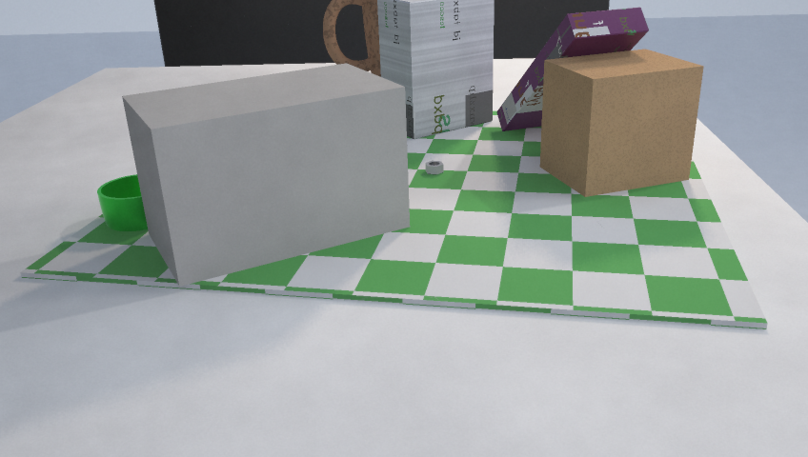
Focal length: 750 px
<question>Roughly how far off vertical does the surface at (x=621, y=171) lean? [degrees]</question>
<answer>about 0 degrees</answer>
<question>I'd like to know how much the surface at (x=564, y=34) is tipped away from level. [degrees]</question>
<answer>about 90 degrees</answer>
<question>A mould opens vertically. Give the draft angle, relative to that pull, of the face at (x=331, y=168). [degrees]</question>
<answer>about 0 degrees</answer>
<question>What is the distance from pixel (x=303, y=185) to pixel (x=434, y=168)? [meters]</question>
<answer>about 0.119 meters</answer>
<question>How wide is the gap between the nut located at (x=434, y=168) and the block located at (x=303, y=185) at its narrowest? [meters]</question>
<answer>about 0.045 meters</answer>
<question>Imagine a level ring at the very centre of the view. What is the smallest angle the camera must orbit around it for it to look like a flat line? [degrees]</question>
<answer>about 24 degrees</answer>
